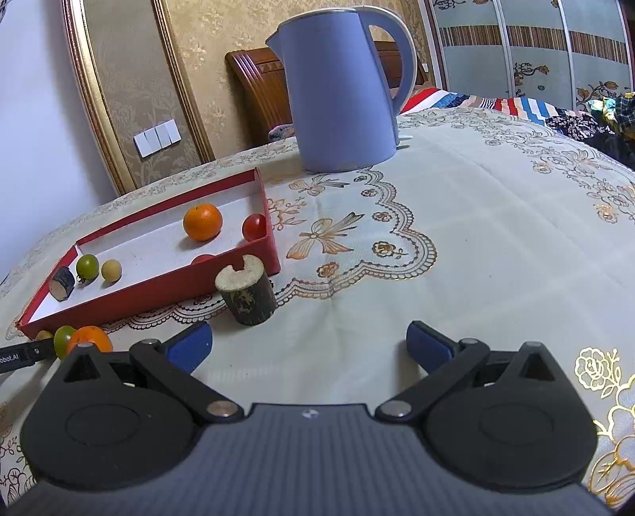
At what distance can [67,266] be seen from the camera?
0.327m

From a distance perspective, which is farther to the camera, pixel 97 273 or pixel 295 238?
pixel 97 273

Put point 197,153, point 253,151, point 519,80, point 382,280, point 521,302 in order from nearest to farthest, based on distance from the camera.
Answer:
point 521,302 < point 382,280 < point 253,151 < point 197,153 < point 519,80

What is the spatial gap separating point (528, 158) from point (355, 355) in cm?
36.0

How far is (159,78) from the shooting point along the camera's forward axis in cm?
87.4

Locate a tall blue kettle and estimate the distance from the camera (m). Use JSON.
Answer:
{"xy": [341, 92], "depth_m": 0.343}

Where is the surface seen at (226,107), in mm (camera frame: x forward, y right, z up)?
(1152, -362, 626)

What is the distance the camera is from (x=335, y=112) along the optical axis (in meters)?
0.357

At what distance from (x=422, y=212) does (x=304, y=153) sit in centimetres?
22.4

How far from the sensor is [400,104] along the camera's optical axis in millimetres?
381

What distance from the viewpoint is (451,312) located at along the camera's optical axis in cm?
15.9

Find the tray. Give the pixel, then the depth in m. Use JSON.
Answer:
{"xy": [151, 285], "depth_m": 0.212}

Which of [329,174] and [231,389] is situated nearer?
[231,389]

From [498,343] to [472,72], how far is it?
3647 millimetres

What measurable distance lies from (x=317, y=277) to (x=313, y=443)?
6.78 inches

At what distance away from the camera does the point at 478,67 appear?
244.9 centimetres

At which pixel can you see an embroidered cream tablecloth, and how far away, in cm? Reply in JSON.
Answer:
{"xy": [436, 247], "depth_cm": 21.2}

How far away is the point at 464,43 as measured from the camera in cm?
238.2

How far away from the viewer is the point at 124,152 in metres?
0.864

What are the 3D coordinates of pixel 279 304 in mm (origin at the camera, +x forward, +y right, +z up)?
(206, -21, -38)
